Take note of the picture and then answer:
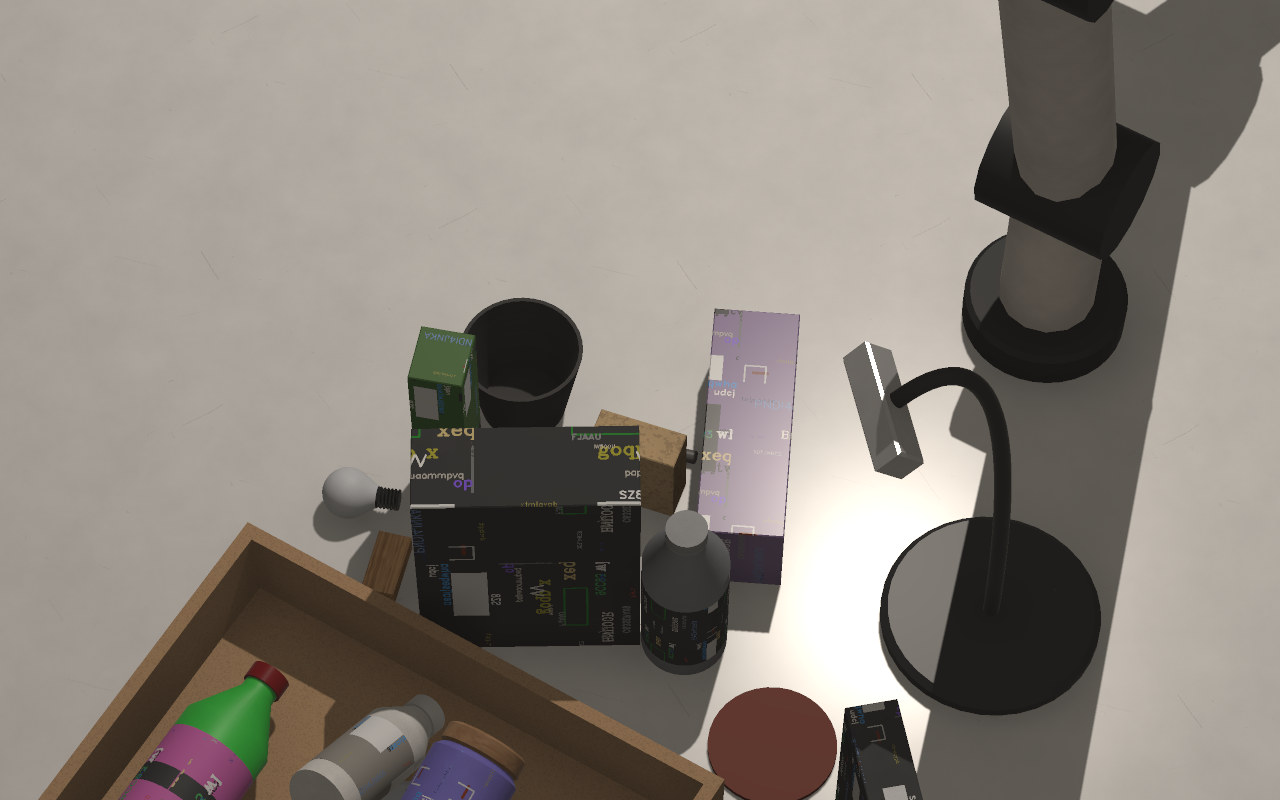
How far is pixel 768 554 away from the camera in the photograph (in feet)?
9.28

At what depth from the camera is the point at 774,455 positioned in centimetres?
284.2

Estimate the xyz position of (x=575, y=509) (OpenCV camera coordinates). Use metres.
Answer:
(-0.044, 0.075, 2.670)

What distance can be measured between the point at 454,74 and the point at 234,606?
0.52 m

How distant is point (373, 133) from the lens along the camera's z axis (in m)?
3.08

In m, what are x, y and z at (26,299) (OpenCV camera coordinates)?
(-0.474, -0.078, 2.998)

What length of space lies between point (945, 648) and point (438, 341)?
0.43m

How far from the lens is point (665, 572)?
2.73m

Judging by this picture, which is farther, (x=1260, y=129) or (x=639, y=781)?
(x=1260, y=129)

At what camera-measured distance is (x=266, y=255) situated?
3.02 m

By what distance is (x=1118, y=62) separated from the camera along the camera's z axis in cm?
312.1

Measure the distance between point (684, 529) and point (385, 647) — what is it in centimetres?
25.9

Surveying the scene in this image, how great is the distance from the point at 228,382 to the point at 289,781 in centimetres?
34.4

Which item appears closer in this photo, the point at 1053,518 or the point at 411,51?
the point at 1053,518

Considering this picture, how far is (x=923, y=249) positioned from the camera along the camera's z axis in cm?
302.5

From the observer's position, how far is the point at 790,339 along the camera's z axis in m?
2.90
